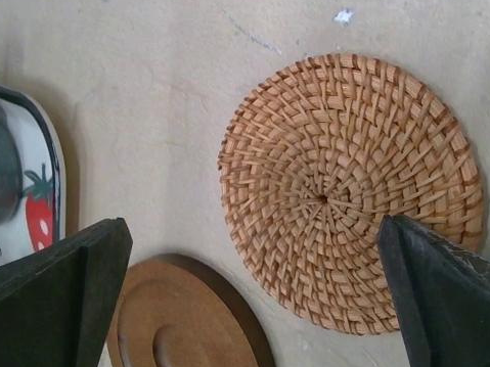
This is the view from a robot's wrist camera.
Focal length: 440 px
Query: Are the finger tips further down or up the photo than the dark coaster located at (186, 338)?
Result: Up
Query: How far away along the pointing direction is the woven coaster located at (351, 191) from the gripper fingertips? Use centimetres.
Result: 1.8 cm
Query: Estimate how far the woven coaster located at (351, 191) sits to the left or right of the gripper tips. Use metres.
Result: 0.034 m right
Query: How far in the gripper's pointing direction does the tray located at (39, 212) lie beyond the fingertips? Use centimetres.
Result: 8.2 cm
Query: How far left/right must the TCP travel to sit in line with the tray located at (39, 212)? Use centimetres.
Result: 14.8 cm left
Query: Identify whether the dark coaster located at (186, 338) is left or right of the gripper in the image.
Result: Left
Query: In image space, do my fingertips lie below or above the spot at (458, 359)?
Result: Above
